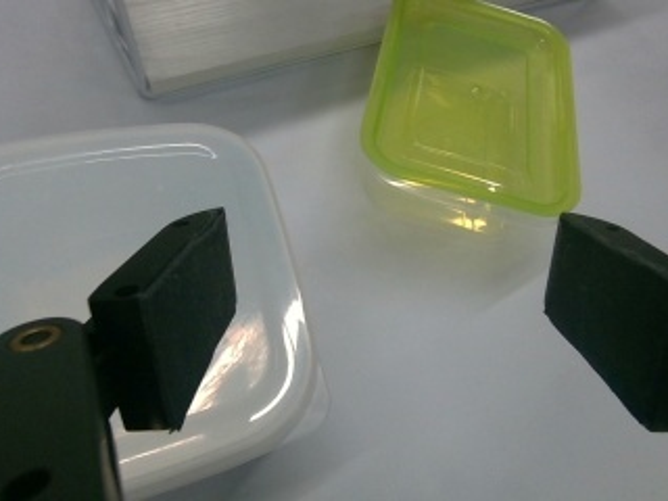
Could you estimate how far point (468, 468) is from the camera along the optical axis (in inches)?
7.64

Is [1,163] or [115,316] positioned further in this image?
[1,163]

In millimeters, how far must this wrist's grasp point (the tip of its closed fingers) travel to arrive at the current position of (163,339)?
53

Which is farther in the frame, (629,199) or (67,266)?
(629,199)

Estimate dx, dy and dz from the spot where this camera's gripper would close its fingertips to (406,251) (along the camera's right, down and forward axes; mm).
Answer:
(28, 5, 134)

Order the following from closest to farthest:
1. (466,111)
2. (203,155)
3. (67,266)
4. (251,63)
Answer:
(67,266), (203,155), (466,111), (251,63)

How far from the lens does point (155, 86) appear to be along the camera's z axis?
0.841 feet

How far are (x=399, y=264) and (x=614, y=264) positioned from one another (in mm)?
156

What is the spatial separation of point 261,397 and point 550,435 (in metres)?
0.147

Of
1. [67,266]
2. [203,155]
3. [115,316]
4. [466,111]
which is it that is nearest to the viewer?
[115,316]

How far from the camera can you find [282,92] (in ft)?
0.923

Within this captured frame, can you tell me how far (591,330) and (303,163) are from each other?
0.194 m

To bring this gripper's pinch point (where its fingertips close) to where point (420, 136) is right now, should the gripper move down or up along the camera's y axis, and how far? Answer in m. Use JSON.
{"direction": "up", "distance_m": 0.052}

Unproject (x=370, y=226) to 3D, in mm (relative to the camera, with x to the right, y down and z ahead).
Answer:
(20, -13, 246)

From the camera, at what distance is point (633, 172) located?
0.970 feet

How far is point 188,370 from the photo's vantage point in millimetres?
86

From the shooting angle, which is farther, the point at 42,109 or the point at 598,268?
the point at 42,109

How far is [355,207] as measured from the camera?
0.820 feet

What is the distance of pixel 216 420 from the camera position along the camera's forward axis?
0.132 metres

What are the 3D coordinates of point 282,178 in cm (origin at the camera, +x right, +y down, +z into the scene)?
(-2.8, -4.0, 25.2)

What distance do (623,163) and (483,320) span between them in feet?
0.557

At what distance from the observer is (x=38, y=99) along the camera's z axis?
0.254 meters

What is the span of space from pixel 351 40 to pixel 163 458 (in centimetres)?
26.6

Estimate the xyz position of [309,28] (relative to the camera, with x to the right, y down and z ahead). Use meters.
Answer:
(-0.015, -0.143, 0.291)

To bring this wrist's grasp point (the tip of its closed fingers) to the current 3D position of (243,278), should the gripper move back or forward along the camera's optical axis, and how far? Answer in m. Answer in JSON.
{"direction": "forward", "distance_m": 0.047}

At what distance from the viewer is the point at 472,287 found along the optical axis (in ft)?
0.778
